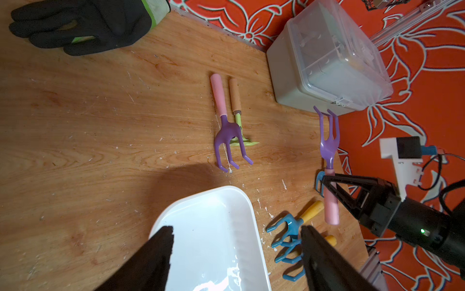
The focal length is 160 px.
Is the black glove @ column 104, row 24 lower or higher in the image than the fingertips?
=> higher
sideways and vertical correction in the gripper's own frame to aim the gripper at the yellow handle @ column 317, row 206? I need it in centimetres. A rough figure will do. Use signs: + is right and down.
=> (+23, +27)
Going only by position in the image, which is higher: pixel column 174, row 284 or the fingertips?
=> the fingertips
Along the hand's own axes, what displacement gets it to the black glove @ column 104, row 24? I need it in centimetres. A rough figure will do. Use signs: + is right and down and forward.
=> (-22, -13, +26)
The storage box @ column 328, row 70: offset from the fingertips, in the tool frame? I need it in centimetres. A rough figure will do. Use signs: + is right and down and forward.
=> (+23, -5, +36)
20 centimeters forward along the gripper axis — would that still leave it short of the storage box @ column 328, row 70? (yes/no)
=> yes
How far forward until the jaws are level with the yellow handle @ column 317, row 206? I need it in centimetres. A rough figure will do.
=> 27
